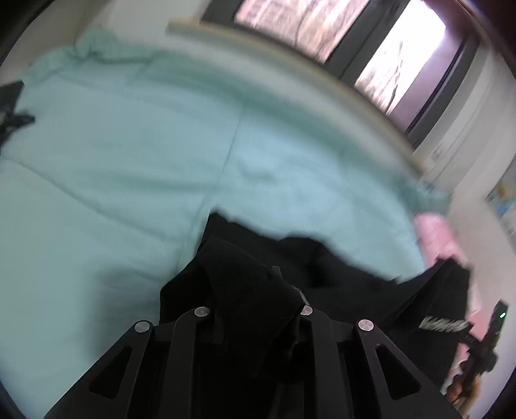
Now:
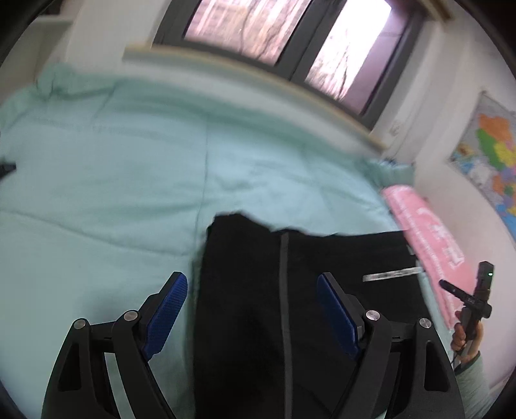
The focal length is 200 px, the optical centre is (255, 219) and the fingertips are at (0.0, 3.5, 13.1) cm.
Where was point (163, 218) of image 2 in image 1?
[163, 195]
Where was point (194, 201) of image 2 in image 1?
[205, 184]
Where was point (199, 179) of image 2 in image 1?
[219, 162]
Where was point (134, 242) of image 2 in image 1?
[121, 215]
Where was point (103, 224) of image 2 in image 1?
[97, 192]
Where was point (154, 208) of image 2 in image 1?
[157, 182]
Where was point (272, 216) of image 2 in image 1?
[292, 218]
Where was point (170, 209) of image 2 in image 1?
[176, 188]
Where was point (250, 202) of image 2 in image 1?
[271, 198]
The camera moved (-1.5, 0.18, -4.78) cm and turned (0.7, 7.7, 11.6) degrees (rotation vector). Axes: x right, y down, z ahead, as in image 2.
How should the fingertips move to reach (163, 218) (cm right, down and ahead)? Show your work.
Same point in image 1: (163, 195)
Lens distortion: small
With the camera's turn undone = (163, 195) rotated by (-0.7, -7.7, -11.6) degrees = (125, 219)
Parallax in x = 125 - 163 = -38 px
Pixels from centre = 125 - 255 = -130 px
Depth = (focal length * move right - pixels from centre * move ahead) / parallax = (200 * (-1.5) - (-130) * (-4.78)) / (-38) = (-300 - 621.4) / (-38) = -921.4 / (-38) = 24.2 cm
Right of the camera ≈ -12.1 cm
Down from the camera ≈ -0.1 cm
Offset = (right, down, depth) - fingertips = (-12.1, -0.1, 24.2) - (0.0, 3.5, 13.1) = (-12.1, -3.6, 11.1) cm
If I closed now, would that point be between the fingertips? no
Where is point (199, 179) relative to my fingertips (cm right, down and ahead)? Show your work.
Same point in image 1: (219, 162)
Lens distortion: small
With the camera's turn undone = (219, 162) rotated by (-0.7, -7.7, -11.6) degrees = (180, 174)
Parallax in x = 180 - 199 = -19 px
Pixels from centre = 180 - 255 = -75 px
Depth = (focal length * move right - pixels from centre * move ahead) / parallax = (200 * (-1.5) - (-75) * (-4.78)) / (-19) = (-300 - 358.5) / (-19) = -658.5 / (-19) = 34.7 cm
Right of the camera ≈ -10.2 cm
Down from the camera ≈ -7.4 cm
Offset = (right, down, depth) - fingertips = (-10.2, -7.4, 34.7) - (0.0, 3.5, 13.1) = (-10.2, -10.9, 21.6) cm
If I closed now, would that point be between the fingertips? no
